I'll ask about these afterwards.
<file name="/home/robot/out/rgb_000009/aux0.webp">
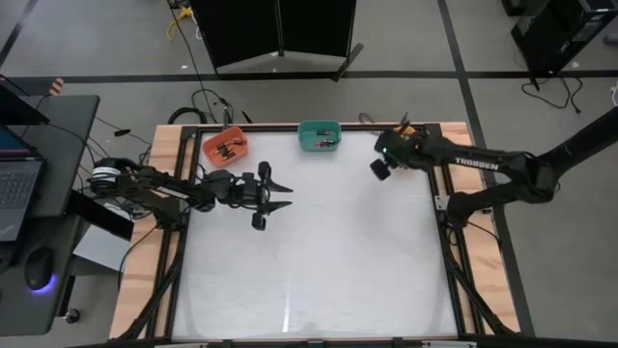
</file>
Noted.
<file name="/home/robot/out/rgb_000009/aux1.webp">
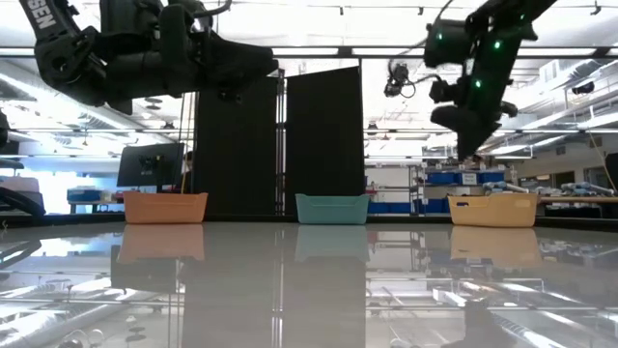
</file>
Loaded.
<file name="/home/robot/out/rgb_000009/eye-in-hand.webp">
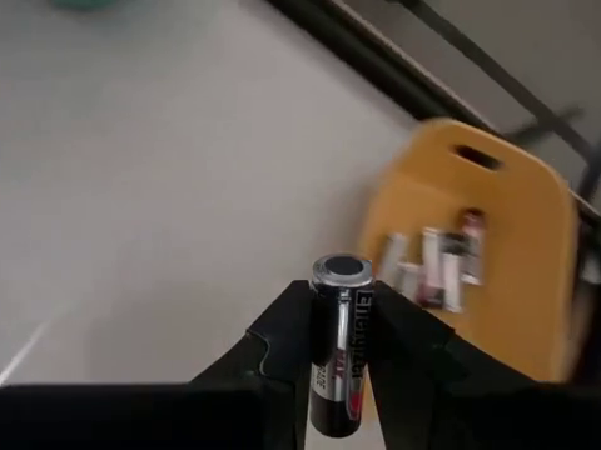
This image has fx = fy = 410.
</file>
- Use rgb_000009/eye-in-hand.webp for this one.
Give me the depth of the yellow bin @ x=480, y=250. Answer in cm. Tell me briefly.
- Around 25.4 cm.
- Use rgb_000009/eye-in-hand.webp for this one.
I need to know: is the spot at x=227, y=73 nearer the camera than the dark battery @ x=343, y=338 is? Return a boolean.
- False
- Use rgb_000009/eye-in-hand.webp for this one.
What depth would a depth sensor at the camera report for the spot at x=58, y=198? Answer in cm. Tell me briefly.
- Depth: 20.6 cm.
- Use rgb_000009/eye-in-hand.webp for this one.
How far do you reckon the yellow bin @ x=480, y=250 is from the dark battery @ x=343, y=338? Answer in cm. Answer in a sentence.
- That's roughly 19.2 cm.
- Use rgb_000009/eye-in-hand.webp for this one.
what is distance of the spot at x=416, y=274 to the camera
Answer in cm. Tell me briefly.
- Roughly 23.3 cm.
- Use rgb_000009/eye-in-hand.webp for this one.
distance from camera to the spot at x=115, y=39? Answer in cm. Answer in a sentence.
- That's 23.0 cm.
